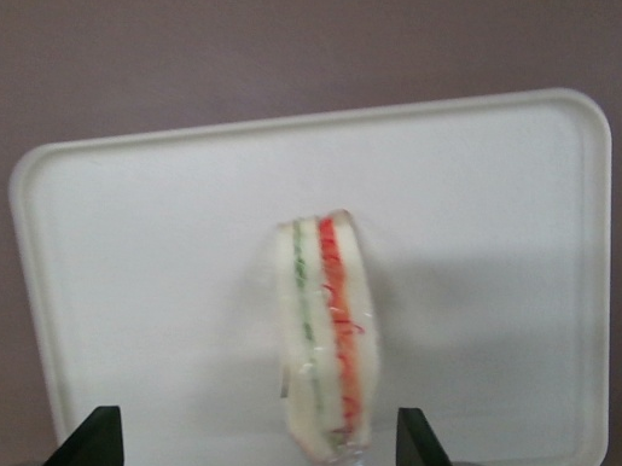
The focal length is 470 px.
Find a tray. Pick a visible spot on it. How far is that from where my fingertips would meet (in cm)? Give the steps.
Where the fingertips would meet: pixel (263, 414), depth ≈ 16.3 cm
Tray: pixel (476, 197), depth ≈ 30.1 cm
Forward = object depth - fingertip depth = 30.1 - 16.3 = 13.8 cm
Right of the fingertips ≈ 12.7 cm
Down from the fingertips ≈ -9.6 cm
Distance = √(forward² + right² + down²) = √(13.8² + 12.7² + (-9.6)²) = 21.1 cm
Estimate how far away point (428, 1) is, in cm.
28.4
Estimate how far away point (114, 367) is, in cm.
32.9
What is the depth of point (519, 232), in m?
0.304
